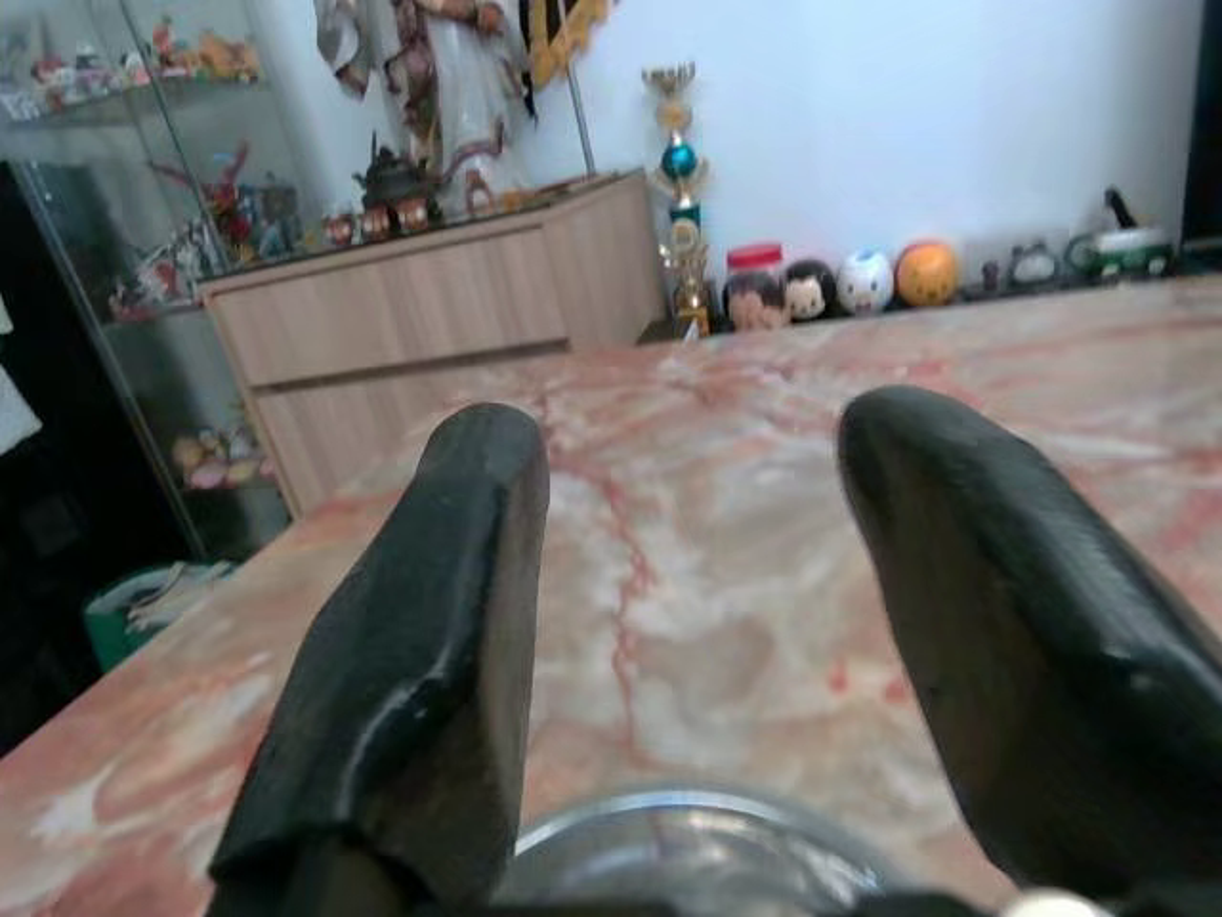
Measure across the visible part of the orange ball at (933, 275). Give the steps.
Physical size ≈ 9.8 cm
Edges: (898, 275), (957, 275)
Apparent size = 957 - 898 = 59 px
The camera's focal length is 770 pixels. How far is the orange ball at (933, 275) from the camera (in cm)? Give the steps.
Distance = focal length * physical size / apparent size = 770 * 9.8 / 59 = 127.9 cm
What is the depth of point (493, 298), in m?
1.032
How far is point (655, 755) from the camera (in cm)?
31.2
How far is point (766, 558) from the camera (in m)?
0.428
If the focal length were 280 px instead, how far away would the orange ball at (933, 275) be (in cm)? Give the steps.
Distance = focal length * physical size / apparent size = 280 * 9.8 / 59 = 46.5 cm
